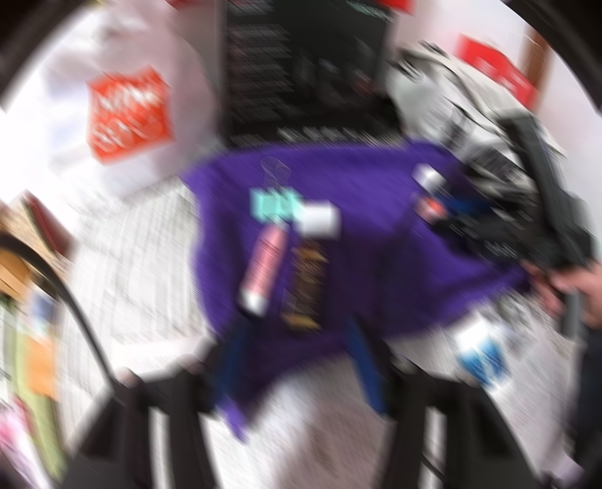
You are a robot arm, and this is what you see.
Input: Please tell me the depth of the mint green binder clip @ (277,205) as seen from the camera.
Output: 0.211 metres
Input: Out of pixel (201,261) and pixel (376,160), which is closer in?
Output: pixel (201,261)
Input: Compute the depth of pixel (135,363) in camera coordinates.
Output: 0.135 metres
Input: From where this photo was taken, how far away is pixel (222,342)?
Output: 0.089 metres
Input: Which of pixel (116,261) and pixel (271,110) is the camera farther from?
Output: pixel (271,110)
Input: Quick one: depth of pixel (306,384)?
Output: 0.145 metres
